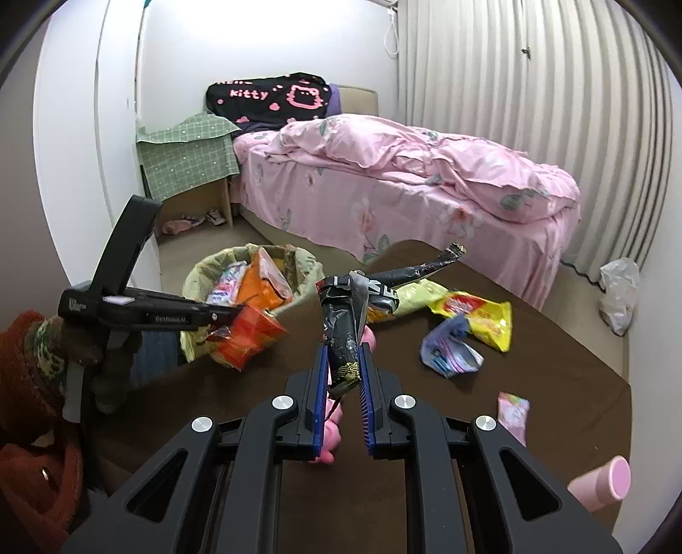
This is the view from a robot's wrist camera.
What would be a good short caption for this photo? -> Gripper clearing wrappers in a bedroom
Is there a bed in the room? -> Yes, there is.
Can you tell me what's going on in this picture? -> A black gripper holds a shiny black wrapper over a brown table scattered with colorful wrappers, with a second gripper near a lined bin and a pink bed in the background.
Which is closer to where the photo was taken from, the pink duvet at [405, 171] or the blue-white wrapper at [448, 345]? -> The blue-white wrapper.
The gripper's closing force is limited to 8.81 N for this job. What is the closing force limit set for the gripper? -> The closing force limit is 8.81 N.
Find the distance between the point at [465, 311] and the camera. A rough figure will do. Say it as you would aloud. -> Thirty-three centimetres.
